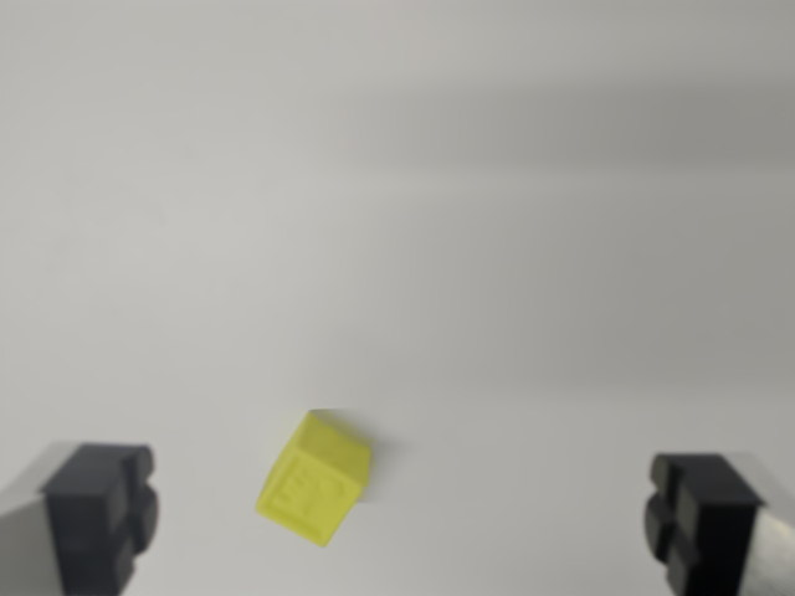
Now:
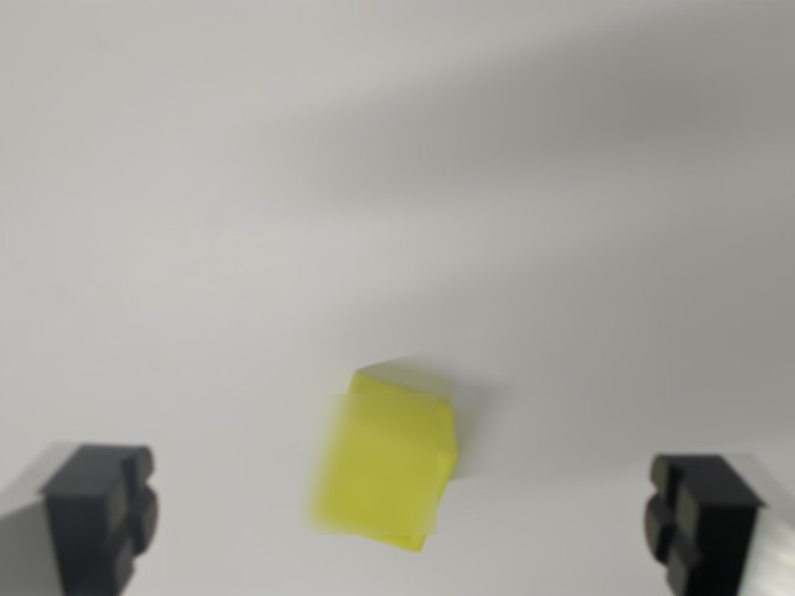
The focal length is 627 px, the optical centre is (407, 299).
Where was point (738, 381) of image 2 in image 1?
[569, 474]
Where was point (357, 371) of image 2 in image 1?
[309, 411]
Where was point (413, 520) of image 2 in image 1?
[325, 524]
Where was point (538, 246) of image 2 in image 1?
[453, 354]
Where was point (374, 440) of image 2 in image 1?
[312, 464]
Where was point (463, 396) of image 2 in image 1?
[380, 444]
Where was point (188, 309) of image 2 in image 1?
[201, 343]
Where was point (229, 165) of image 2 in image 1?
[255, 254]
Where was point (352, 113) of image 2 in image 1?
[347, 239]
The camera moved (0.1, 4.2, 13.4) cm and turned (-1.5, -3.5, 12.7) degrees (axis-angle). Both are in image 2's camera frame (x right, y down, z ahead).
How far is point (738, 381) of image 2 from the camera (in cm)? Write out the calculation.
Same point in image 1: (569, 474)
Lens distortion: small
Corrected for the turn = (569, 474) rotated by (1.5, 3.5, -12.7) degrees = (643, 415)
Disparity in x = 643 - 738 = -95 px
Pixels from centre = 643 - 407 = 236 px
Depth = (focal length × move right - pixels from centre × move ahead) / disparity = (627 × 0.1 - 236 × 13.4) / (-95) = (62.7 - 3162.4) / (-95) = -3099.7 / (-95) = 32.6 cm
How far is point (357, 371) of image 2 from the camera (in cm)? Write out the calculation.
Same point in image 1: (309, 411)
Lens distortion: small
Corrected for the turn = (309, 411) rotated by (1.5, 3.5, -12.7) degrees = (373, 408)
Disparity in y = 408 - 371 = 37 px
Pixels from centre = 408 - 299 = 109 px
Depth = (focal length × move down - pixels from centre × move ahead) / disparity = (627 × 4.2 - 109 × 13.4) / 37 = (2633.4 - 1460.6) / 37 = 1172.8 / 37 = 31.7 cm
